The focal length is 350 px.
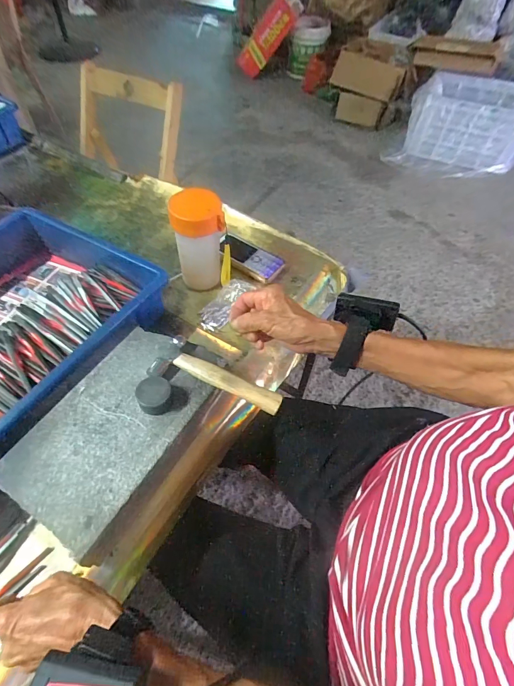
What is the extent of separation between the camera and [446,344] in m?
0.372

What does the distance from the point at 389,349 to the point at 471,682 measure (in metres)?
0.275

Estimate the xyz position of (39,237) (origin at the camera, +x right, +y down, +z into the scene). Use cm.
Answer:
(-34.4, -16.2, 56.1)

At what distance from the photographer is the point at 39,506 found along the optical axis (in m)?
0.303

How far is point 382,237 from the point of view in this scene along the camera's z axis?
163.8cm

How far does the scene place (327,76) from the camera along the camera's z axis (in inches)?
91.13

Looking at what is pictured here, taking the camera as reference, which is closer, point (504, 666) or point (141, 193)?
point (504, 666)

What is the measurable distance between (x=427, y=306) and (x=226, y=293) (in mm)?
1047

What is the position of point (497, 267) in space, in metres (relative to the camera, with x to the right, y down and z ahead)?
(0.986, -0.297, 1.554)

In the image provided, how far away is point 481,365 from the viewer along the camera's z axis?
1.178 feet

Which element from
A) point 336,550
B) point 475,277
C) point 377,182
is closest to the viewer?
point 336,550

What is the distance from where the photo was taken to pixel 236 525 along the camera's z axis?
422 mm

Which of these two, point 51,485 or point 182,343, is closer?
point 51,485

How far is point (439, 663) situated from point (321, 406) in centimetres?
34.2

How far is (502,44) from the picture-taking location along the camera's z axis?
1.977 meters

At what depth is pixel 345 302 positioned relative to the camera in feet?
1.379

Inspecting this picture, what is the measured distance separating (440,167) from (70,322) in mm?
2098

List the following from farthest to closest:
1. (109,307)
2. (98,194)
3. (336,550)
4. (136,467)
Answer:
(98,194), (109,307), (136,467), (336,550)

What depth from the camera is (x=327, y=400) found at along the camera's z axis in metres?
1.086

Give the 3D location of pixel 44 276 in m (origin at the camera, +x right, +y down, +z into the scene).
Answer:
(-0.343, -0.103, 0.564)

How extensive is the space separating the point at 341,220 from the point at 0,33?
5.070 ft

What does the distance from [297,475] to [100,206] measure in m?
0.602

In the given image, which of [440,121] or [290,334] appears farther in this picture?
[440,121]
